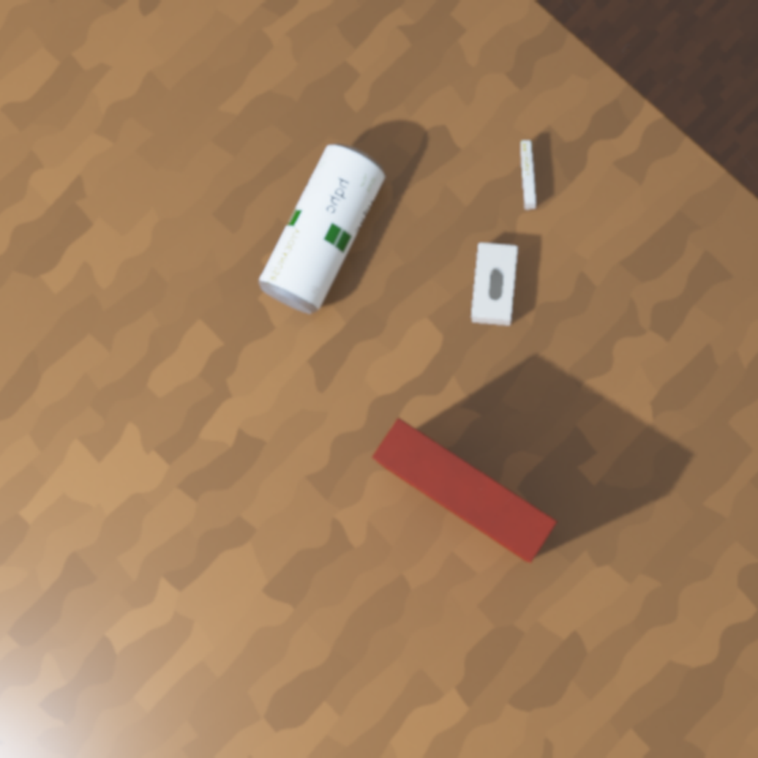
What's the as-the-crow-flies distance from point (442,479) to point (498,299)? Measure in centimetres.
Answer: 18.8
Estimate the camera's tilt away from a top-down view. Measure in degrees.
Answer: 11
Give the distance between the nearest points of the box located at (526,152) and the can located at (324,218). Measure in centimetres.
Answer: 11.5
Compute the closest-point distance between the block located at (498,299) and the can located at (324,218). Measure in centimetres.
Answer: 9.5
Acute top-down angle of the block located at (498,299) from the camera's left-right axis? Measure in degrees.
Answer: 84
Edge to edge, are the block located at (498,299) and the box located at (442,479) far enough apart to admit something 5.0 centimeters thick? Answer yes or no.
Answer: yes
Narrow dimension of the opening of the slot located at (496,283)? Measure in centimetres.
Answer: 1.2
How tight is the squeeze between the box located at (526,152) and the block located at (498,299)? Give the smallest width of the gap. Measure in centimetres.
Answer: 3.9
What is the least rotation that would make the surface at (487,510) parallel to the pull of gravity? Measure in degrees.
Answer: 90
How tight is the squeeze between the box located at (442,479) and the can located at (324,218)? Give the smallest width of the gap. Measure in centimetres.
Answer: 12.2
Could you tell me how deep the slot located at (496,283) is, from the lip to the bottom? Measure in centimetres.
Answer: 1.6
